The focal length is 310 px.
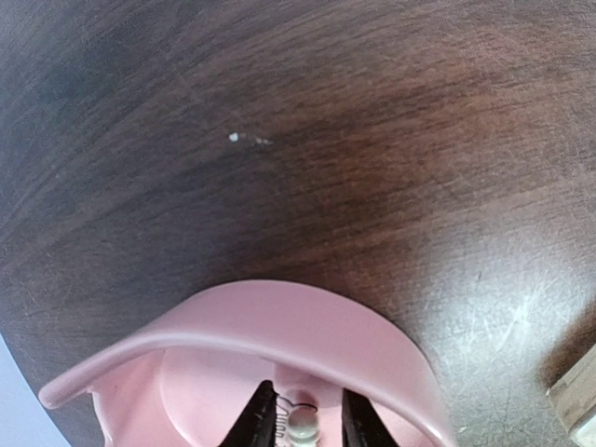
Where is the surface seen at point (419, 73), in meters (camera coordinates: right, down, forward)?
(0.031, -0.044, 0.076)

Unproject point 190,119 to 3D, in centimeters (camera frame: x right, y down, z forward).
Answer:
(-3.8, -3.7, 9.3)

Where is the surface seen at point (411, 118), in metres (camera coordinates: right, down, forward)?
(0.029, -0.032, 0.080)

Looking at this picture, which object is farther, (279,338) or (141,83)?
(141,83)

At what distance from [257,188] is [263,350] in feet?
0.165

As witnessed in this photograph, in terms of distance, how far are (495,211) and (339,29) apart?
7.0 cm

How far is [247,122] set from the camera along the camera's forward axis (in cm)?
8.9

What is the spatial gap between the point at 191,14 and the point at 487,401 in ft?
0.582

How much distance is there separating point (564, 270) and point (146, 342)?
124 mm

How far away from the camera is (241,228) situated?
0.098 meters

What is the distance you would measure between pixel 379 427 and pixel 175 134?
4.14 inches

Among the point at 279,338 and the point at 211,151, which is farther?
the point at 211,151

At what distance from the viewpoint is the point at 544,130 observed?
71 millimetres

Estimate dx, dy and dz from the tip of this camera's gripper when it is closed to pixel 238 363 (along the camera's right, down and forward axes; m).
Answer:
(-0.024, -0.008, 0.006)

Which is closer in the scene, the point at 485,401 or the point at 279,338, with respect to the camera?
the point at 279,338

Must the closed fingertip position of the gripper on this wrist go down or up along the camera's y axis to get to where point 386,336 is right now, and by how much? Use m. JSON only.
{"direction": "up", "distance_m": 0.023}

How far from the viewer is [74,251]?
11.9cm

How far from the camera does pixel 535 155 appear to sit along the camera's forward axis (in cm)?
7.4

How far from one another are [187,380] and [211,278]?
0.044m

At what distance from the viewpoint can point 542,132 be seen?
7.2cm

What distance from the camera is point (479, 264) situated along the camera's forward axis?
85mm

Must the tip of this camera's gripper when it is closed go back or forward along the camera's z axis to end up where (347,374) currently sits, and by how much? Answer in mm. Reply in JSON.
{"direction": "back", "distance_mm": 33}

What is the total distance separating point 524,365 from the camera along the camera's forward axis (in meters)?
0.090

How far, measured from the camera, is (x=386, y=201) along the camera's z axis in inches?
3.43

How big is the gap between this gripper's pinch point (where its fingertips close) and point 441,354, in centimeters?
4.7
